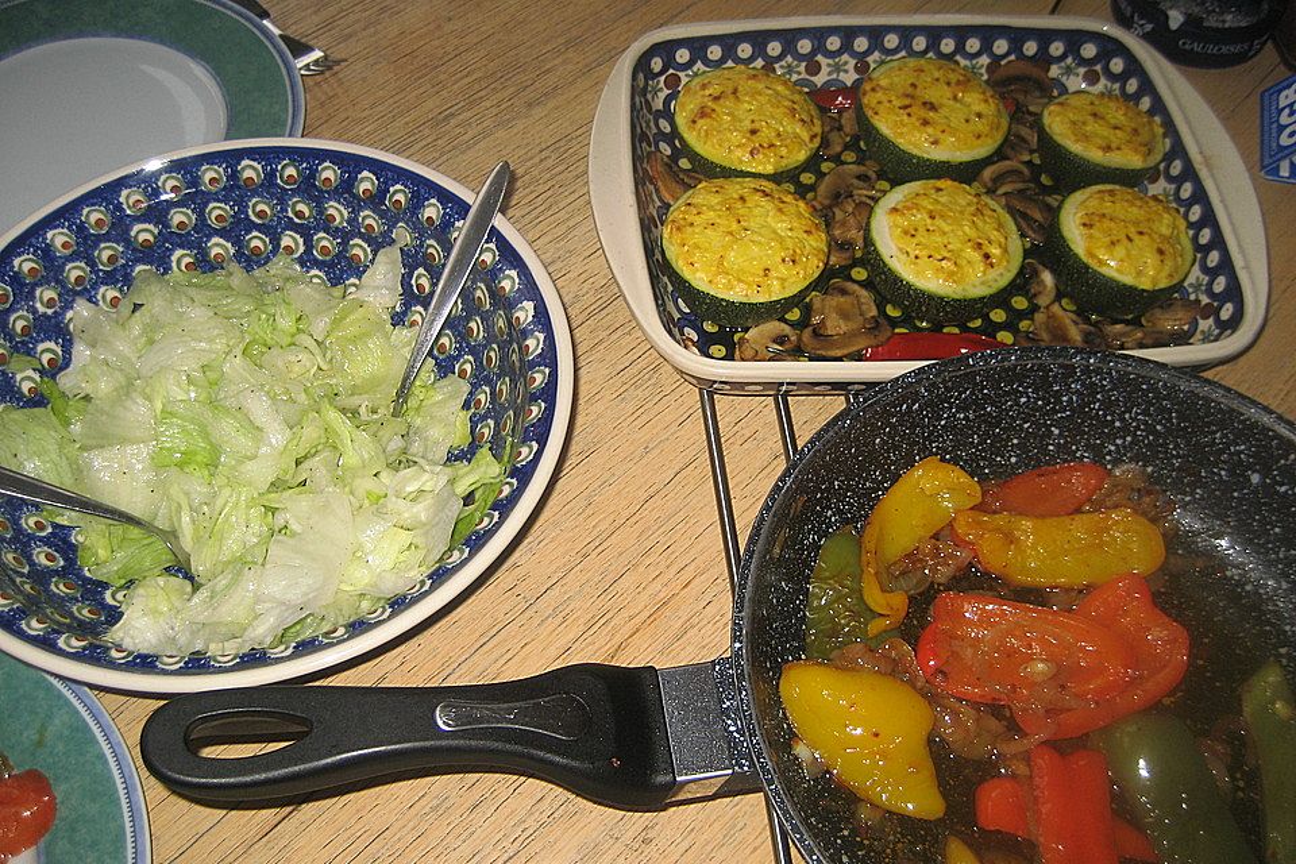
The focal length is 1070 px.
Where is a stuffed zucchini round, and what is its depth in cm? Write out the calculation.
Location: (743, 250)
Edges: (662, 245), (826, 255)
Size in the image = √((826 − 662)² + (255 − 245)²) = 164 px
Real size ≈ 7.4 cm
Depth = focal length × real size ÷ size in the image = 1070 × 7.4 ÷ 164 = 48.3 cm
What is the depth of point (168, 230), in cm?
41.2
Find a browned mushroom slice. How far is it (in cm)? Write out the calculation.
Location: (1154, 326)
Edges: (1107, 340), (1204, 309)
Size in the image = √((1204 − 1107)² + (340 − 309)²) = 102 px
Real size ≈ 4.6 cm
Depth = focal length × real size ÷ size in the image = 1070 × 4.6 ÷ 102 = 48.3 cm
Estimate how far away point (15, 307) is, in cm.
38.8
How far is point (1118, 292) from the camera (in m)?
0.486
